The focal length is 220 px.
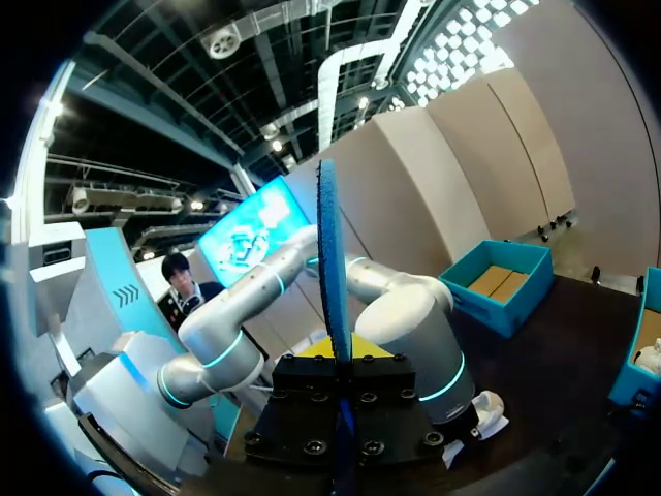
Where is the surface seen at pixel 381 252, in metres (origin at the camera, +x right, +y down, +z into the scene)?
(0.351, -0.016, 2.057)

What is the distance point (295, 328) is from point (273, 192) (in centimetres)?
145.3

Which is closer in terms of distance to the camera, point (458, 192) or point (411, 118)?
point (411, 118)

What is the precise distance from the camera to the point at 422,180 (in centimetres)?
169.3

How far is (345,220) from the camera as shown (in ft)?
6.688

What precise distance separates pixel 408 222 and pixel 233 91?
193.86 inches

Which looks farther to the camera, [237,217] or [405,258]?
[405,258]

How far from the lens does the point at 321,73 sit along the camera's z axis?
3.768 metres

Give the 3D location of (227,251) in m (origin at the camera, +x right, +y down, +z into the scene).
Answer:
(-1.046, -0.024, 1.747)

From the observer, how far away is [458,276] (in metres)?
0.827

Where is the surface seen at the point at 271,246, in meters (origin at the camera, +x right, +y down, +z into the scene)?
(-0.612, -0.065, 1.736)

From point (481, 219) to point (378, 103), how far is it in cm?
586.3

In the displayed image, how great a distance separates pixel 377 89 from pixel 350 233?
576.8 centimetres

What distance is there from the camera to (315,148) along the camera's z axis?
708.8 cm

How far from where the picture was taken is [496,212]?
188.3 cm

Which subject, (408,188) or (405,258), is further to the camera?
(405,258)

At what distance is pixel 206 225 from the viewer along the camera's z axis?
6.367 meters

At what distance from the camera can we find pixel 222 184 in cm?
586.4

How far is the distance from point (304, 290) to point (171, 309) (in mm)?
1753

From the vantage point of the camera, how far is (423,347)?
0.194 metres

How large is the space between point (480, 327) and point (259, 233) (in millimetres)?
1666
